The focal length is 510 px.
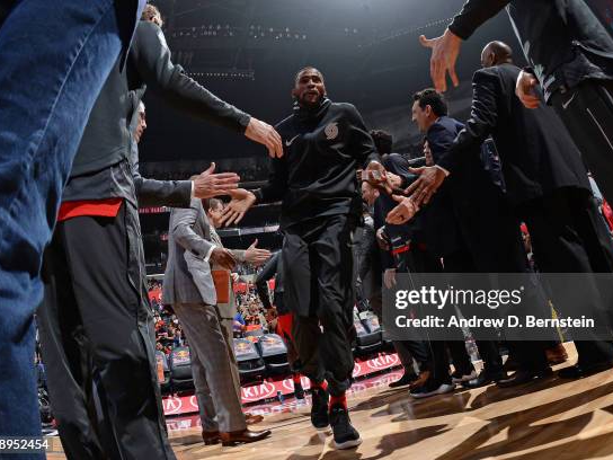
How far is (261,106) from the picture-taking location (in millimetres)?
20572

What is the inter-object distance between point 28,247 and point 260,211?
2429cm

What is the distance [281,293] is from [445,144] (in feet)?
6.76

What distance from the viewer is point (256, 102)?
20217 millimetres

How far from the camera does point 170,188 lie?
6.04ft

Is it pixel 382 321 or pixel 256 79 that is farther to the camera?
pixel 256 79

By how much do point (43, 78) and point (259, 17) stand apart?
1704 cm

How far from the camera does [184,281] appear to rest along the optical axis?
11.6 feet

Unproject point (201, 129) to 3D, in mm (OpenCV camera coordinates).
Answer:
(-4290, -4112, 20748)

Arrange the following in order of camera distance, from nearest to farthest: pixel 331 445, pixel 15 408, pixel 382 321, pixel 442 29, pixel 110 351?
1. pixel 15 408
2. pixel 110 351
3. pixel 331 445
4. pixel 382 321
5. pixel 442 29

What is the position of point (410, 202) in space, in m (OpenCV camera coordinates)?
(0.48, -0.13, 2.33)

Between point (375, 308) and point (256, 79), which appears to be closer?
point (375, 308)

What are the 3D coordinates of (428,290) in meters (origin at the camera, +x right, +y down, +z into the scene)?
(0.98, 0.48, 4.03)

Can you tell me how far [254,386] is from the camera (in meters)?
7.50

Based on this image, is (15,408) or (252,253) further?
(252,253)

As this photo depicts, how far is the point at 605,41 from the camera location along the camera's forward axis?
173cm

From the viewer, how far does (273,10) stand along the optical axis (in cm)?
1608

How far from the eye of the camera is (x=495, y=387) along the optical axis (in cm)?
302

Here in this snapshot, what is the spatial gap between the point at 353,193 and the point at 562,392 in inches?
56.9

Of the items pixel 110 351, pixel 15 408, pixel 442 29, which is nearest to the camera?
pixel 15 408

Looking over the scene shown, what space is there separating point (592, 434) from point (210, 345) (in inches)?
96.8

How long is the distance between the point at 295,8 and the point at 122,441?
1694cm

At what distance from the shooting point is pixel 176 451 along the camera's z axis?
3567mm
